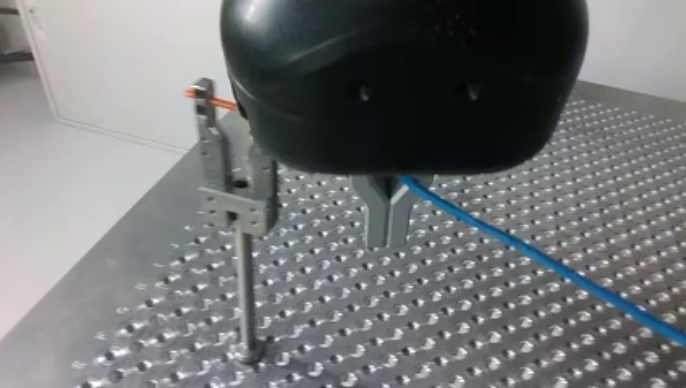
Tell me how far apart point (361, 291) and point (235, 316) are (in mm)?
85

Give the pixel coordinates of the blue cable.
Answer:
(525, 249)

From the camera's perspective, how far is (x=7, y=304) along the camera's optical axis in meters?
1.12

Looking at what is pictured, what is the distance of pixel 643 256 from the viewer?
0.39 meters

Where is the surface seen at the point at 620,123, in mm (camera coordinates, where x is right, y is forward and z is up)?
(312, 566, 98)

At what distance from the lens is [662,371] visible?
0.31 metres

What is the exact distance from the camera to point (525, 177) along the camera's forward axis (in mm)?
462

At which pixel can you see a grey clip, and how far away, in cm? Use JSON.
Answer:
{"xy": [237, 207], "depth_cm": 21.0}

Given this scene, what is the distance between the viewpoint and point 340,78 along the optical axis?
0.248ft

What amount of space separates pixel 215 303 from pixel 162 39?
1210mm

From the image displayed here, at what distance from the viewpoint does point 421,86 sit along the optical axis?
0.08 metres

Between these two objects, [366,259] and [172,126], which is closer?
[366,259]

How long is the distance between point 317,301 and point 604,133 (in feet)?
1.31

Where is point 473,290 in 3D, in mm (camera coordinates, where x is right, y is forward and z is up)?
(88, 346, -57)

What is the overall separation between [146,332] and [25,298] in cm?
106.5

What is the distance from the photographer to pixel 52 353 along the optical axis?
0.910 feet

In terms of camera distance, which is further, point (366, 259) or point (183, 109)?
point (183, 109)

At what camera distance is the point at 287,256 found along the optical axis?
1.156 ft

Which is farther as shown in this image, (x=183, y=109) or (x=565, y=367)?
(x=183, y=109)
